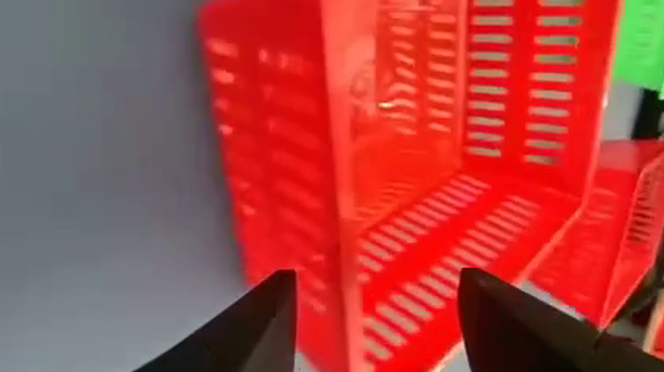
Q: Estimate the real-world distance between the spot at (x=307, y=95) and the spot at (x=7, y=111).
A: Around 5.9cm, point to point.
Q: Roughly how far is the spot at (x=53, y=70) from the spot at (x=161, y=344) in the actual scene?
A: Just about 8.0cm.
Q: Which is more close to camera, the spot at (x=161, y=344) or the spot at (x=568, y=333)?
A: The spot at (x=568, y=333).
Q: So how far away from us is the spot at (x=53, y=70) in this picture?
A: The spot at (x=53, y=70) sits about 10.3cm away.
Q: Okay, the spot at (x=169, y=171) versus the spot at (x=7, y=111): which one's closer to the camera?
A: The spot at (x=7, y=111), it seems.
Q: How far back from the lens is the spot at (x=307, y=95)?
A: The depth is 9.8cm.
